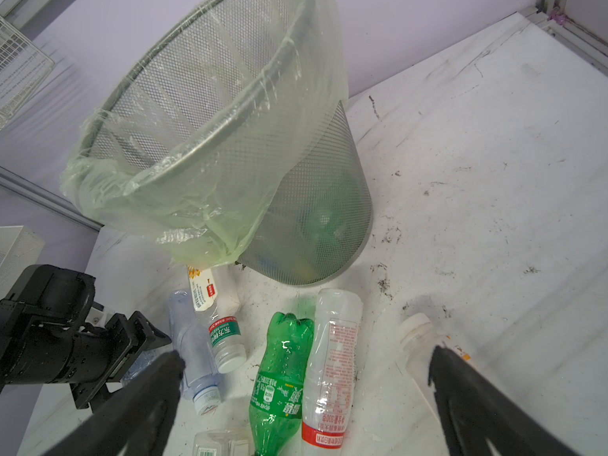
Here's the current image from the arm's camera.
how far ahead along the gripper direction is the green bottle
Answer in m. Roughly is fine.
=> approximately 0.12 meters
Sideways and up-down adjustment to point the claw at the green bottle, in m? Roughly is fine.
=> 0.03 meters to the left / 0.21 meters down
